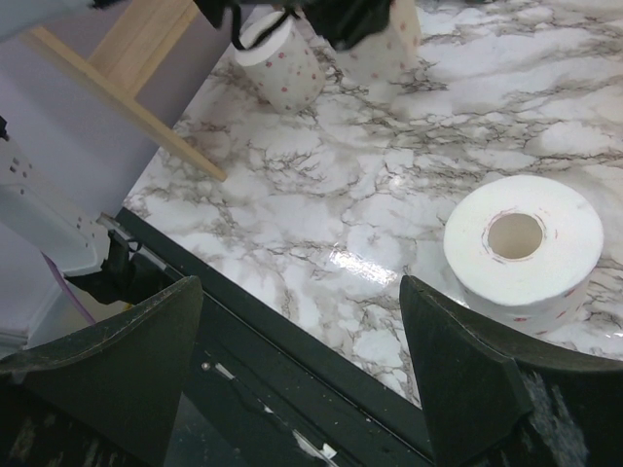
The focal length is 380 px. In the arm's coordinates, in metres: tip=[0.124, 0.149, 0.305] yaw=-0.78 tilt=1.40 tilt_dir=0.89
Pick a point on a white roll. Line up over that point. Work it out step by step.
White roll: pixel (524, 237)
Going straight down, the gripper lands at: (447, 380)
Gap right in the picture: about 0.095 m
Gap up in the picture: about 0.086 m
Picture right, in the arm's axes = (cos(yaw), sin(yaw)) = (cos(-0.78), sin(-0.78)) = (0.711, -0.703)
Picture up, in the arm's axes = (-sin(yaw), cos(yaw)) = (0.703, 0.711)
Move = gap right * picture right + gap up * picture up = 0.095 * (0.711, -0.703) + 0.086 * (0.703, 0.711) = (0.128, -0.006) m
New position = tip + move = (0.124, 0.149) + (0.128, -0.006) = (0.252, 0.143) m
Length of the move = sqrt(0.128^2 + (-0.006)^2) = 0.128 m
Lined up before moving (within 0.02 m)? 0.128 >= 0.02, so no
